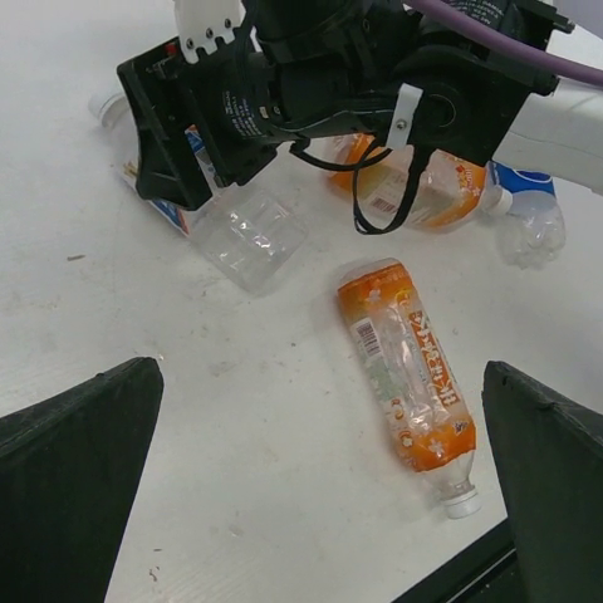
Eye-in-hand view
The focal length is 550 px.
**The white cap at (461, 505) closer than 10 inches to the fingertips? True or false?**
False.

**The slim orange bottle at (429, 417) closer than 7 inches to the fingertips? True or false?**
False.

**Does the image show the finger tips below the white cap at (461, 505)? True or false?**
False.

